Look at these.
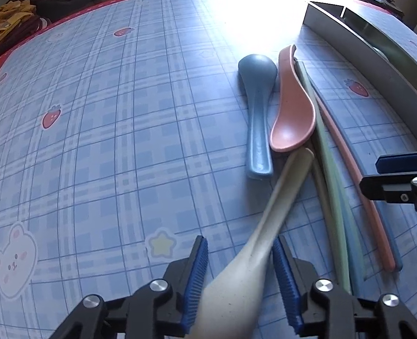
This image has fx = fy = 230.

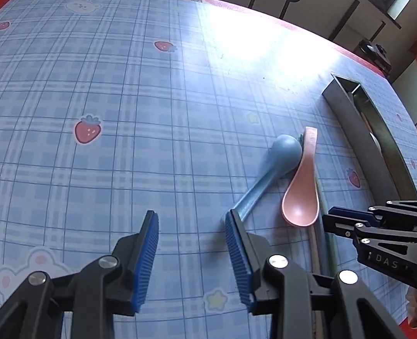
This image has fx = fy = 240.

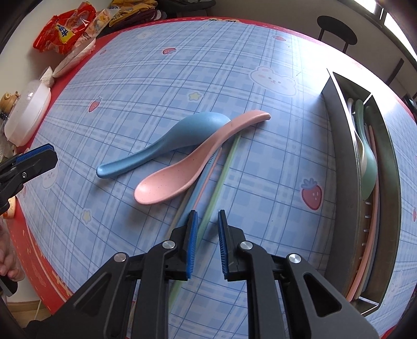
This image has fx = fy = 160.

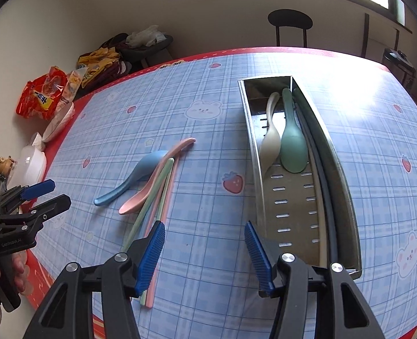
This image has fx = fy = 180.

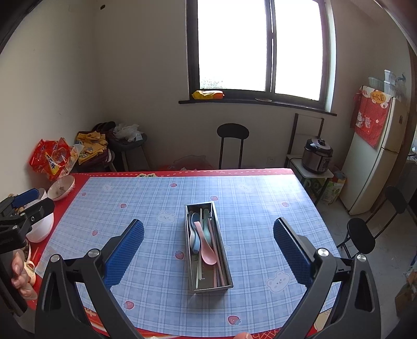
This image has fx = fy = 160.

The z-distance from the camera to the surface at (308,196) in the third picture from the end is 129 millimetres.
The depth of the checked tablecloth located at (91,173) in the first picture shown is 157 millimetres.
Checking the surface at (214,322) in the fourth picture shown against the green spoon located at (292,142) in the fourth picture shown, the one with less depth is the surface at (214,322) in the fourth picture shown.
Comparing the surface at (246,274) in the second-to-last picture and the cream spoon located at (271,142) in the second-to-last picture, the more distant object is the cream spoon located at (271,142) in the second-to-last picture.
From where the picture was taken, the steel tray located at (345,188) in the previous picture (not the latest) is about 132 millimetres away.
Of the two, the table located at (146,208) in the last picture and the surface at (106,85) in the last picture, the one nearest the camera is the table located at (146,208) in the last picture.
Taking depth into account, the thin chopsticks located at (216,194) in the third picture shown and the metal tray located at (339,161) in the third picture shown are 135 millimetres apart.
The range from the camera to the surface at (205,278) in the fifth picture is 349 millimetres.
